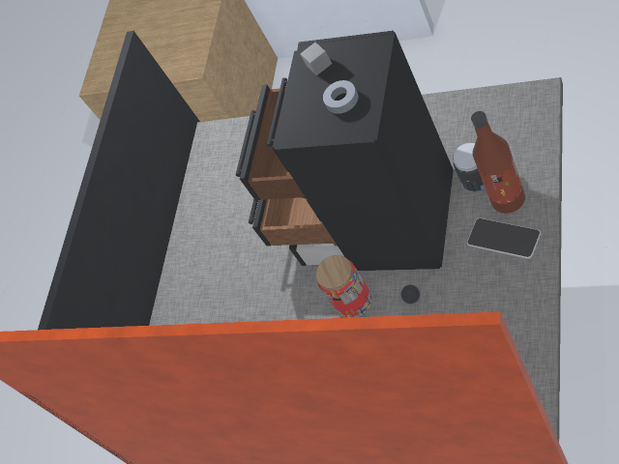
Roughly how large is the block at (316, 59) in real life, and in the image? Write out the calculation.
Physical size: about 5.2 cm
Edge pixels: (307, 47), (324, 69)
Size in pixels = sqrt((324 - 307)^2 + (69 - 47)^2) = 28 px
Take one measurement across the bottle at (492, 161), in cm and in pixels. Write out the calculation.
Physical size: about 7.5 cm
Edge pixels: (477, 167), (511, 156)
Size in pixels = sqrt((511 - 477)^2 + (167 - 156)^2) = 36 px
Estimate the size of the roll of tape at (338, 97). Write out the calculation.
Physical size: about 6.3 cm
Edge pixels: (325, 104), (355, 89)
Size in pixels = sqrt((355 - 325)^2 + (104 - 89)^2) = 34 px
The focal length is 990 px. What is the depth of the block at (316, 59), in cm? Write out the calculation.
Distance from the camera = focal length * physical size / size in pixels = 990 * 5.2 / 28 = 183.9 cm
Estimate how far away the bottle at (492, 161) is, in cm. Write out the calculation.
Distance from the camera = focal length * physical size / size in pixels = 990 * 7.5 / 36 = 206.2 cm
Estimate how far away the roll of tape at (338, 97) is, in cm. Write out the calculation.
Distance from the camera = focal length * physical size / size in pixels = 990 * 6.3 / 34 = 183.4 cm
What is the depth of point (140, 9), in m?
3.747
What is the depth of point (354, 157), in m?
1.853
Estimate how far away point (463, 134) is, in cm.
234.0
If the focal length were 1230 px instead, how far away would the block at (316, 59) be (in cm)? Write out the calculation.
Distance from the camera = focal length * physical size / size in pixels = 1230 * 5.2 / 28 = 228.4 cm
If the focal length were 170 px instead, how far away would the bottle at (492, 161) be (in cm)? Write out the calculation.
Distance from the camera = focal length * physical size / size in pixels = 170 * 7.5 / 36 = 35.4 cm
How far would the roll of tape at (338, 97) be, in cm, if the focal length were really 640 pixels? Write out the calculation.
Distance from the camera = focal length * physical size / size in pixels = 640 * 6.3 / 34 = 118.6 cm
